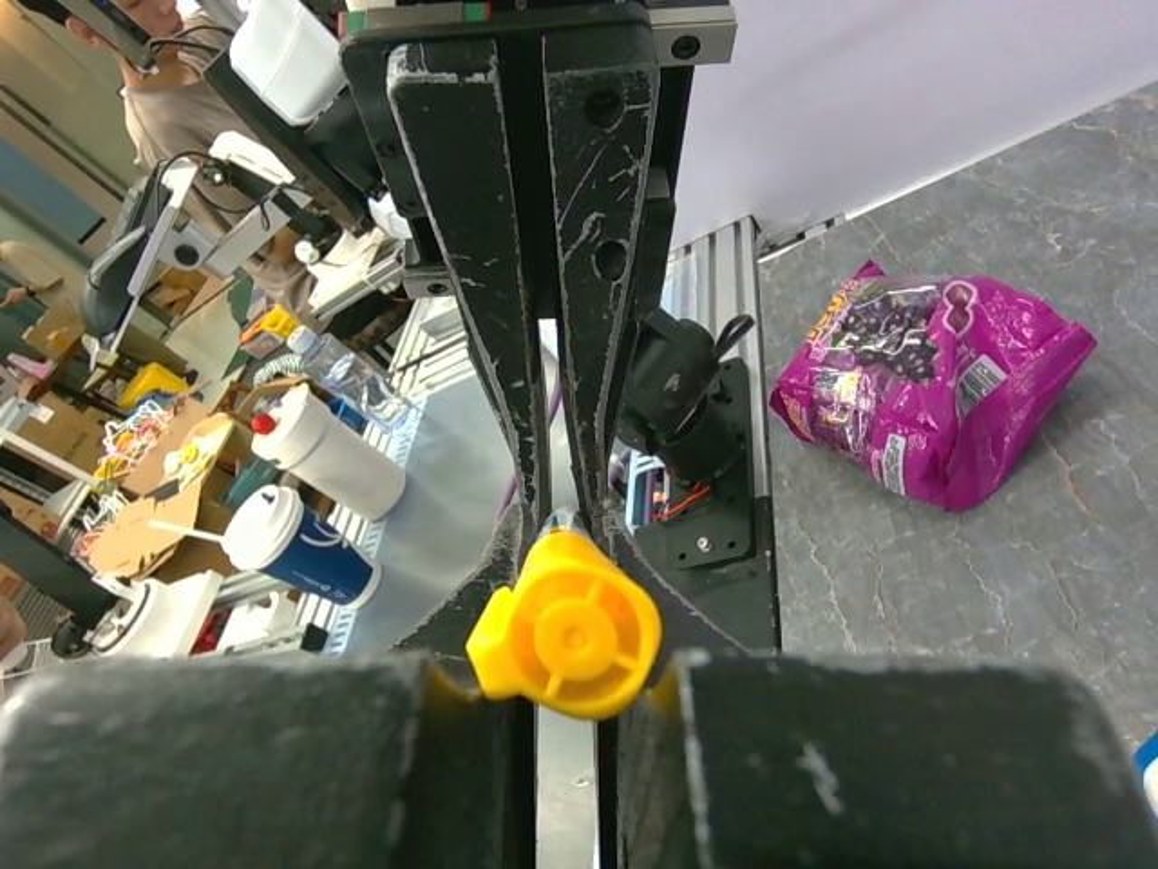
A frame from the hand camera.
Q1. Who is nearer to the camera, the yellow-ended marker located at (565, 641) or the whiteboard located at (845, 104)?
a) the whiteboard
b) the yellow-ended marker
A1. b

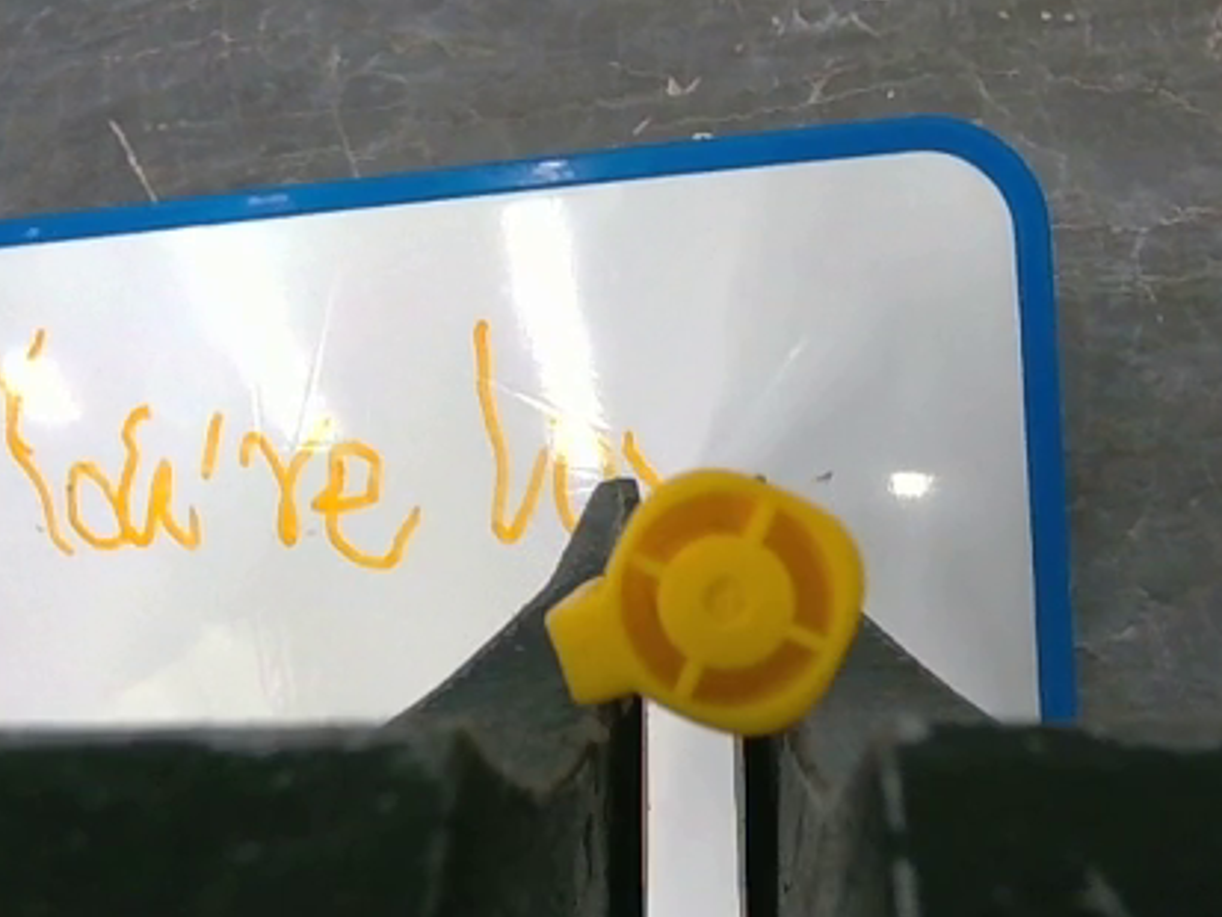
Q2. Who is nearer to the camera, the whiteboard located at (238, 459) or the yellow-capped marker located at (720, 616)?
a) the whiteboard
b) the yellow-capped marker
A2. b

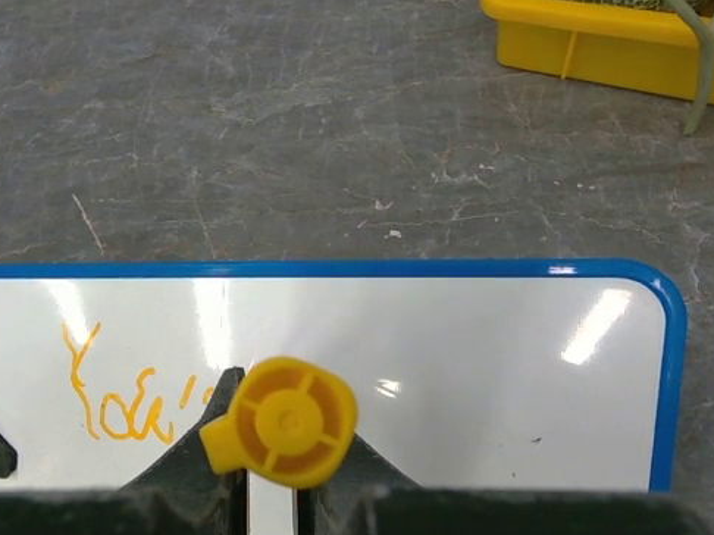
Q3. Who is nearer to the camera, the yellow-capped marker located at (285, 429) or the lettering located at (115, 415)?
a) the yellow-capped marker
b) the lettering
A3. a

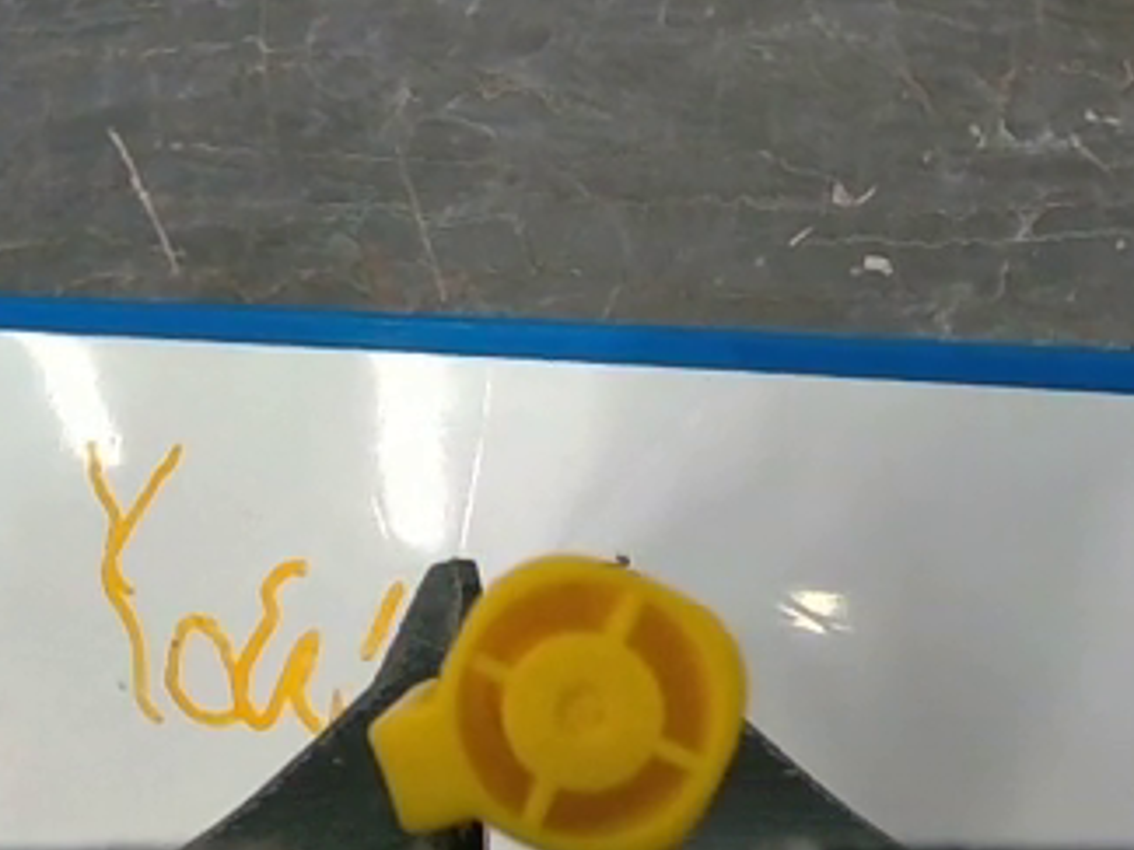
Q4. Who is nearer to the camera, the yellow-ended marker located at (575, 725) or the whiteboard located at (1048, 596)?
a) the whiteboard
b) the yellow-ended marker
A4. b

